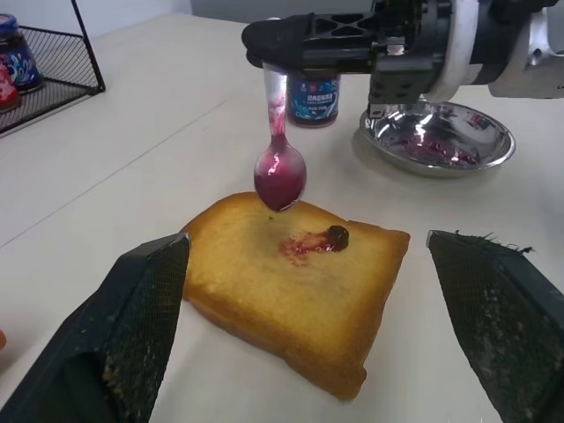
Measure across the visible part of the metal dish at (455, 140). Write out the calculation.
Real span ≈ 13.1 cm
Edge pixels: (362, 134), (515, 145)
Apparent span = √((515 − 362)² + (145 − 134)²) = 153 px
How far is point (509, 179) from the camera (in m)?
0.308
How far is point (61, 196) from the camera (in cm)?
29.4
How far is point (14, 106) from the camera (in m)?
0.422
